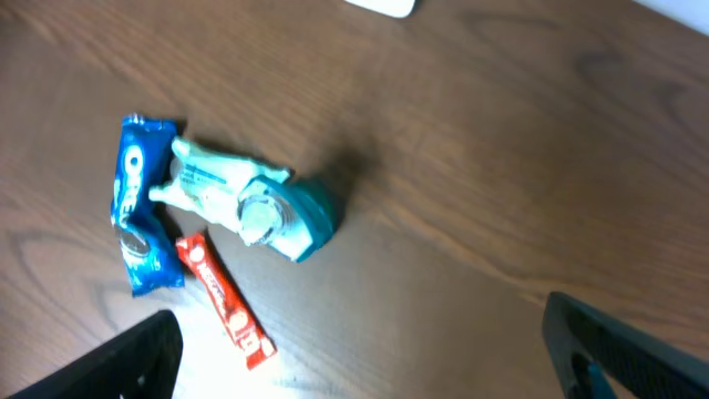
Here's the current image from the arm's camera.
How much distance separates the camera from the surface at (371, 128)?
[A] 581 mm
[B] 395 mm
[B] 395 mm
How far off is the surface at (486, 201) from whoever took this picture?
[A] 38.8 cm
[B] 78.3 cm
[A] 38.8 cm
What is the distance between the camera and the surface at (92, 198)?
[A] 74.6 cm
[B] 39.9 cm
[B] 39.9 cm
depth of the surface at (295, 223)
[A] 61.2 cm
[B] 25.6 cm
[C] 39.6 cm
[B] 25.6 cm
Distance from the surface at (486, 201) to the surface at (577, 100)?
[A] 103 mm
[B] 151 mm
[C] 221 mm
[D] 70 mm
[B] 151 mm
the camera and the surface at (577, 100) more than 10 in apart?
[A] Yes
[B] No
[A] Yes
